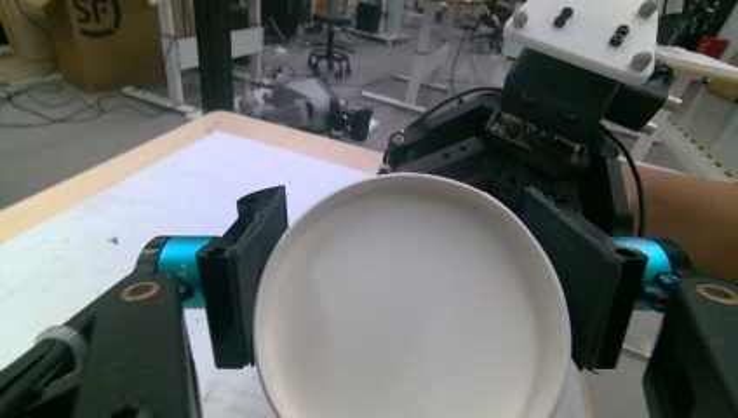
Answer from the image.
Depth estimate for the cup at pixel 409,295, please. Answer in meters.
It's about 0.077 meters away.
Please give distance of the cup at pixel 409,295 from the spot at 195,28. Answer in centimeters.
I'd say 141.6 centimeters.
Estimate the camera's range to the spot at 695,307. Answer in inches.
I'd estimate 2.4 inches.
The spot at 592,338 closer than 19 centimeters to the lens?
Yes.
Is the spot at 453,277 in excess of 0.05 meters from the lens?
Yes.
